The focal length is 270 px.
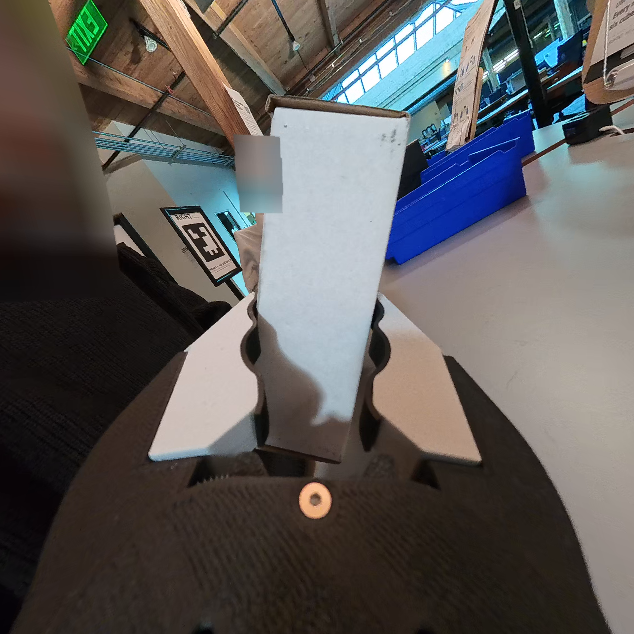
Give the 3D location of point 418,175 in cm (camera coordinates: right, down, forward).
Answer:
(41.4, -57.9, 108.5)

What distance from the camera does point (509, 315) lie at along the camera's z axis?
268 millimetres

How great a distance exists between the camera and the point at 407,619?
3.8 cm

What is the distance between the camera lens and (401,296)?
0.450 meters

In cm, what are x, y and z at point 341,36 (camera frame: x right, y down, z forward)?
(45.6, -519.0, 492.7)

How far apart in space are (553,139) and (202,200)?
4989mm

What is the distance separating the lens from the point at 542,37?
418.2 centimetres

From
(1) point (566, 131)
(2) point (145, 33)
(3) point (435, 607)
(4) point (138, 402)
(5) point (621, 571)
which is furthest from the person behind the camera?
(2) point (145, 33)

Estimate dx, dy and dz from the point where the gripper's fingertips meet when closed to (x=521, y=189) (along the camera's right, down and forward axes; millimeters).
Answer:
(388, -229, 353)

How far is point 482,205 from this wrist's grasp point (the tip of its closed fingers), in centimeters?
53.2

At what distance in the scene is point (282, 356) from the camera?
12.4cm

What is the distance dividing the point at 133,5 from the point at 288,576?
14.199ft

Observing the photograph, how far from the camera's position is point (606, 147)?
1.604 ft

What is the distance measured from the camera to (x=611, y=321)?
0.664ft

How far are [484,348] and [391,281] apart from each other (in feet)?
1.008

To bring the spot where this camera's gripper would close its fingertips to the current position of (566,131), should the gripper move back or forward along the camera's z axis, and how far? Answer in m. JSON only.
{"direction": "forward", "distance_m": 0.447}

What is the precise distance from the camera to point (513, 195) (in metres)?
0.512

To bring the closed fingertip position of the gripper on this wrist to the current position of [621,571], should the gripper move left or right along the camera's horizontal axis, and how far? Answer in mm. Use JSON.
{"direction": "right", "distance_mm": 125}

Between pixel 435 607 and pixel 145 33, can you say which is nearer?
pixel 435 607

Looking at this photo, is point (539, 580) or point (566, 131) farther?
point (566, 131)

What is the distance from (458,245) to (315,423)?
0.481 m

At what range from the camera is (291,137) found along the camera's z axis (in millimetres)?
96

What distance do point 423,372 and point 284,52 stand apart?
6356mm

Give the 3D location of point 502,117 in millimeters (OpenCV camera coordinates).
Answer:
(2363, -2535, 3384)

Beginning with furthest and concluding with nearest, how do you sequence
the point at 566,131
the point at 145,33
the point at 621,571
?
the point at 145,33, the point at 566,131, the point at 621,571

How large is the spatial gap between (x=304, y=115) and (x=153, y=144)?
16.293ft
